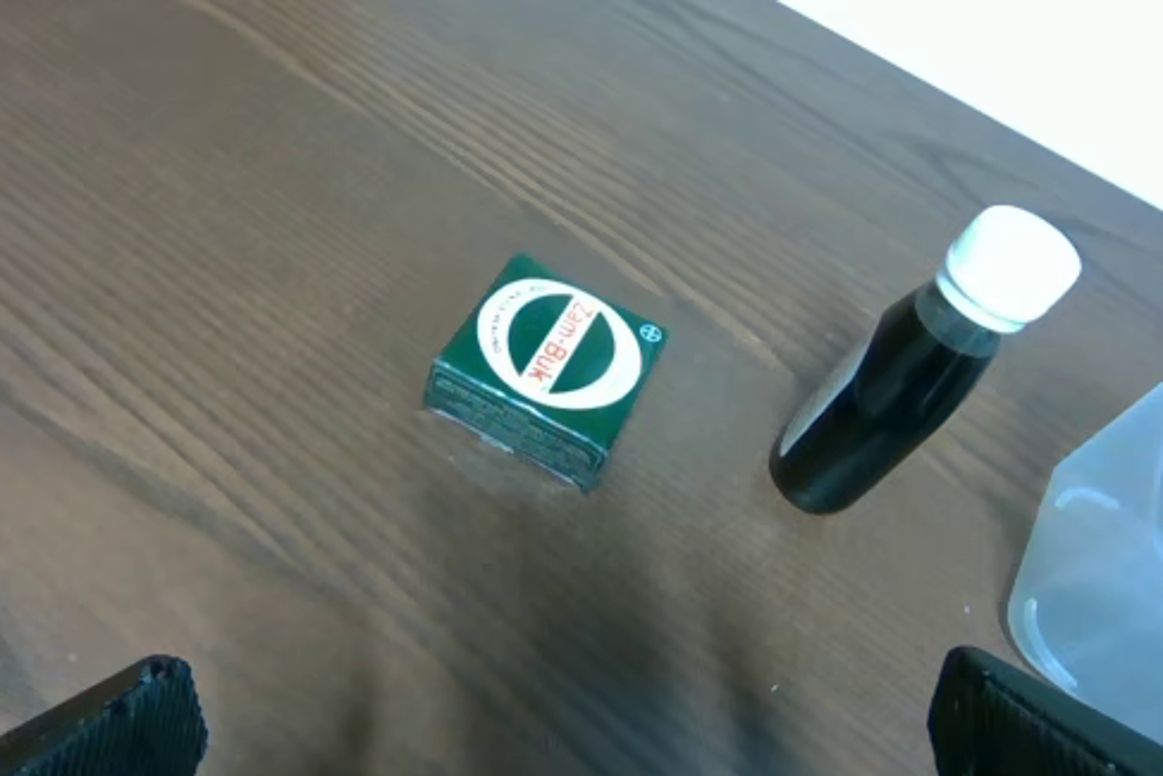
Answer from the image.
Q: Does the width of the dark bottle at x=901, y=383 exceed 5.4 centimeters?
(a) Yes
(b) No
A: b
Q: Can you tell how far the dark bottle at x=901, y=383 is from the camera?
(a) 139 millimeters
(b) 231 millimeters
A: b
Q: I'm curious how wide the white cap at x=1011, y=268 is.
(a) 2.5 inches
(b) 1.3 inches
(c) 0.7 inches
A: b
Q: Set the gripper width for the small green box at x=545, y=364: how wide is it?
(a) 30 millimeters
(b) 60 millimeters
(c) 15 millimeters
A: b
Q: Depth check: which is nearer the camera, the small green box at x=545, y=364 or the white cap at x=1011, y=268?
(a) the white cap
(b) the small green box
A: a
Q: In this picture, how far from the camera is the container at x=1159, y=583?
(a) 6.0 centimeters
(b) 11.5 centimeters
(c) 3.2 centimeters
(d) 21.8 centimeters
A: d
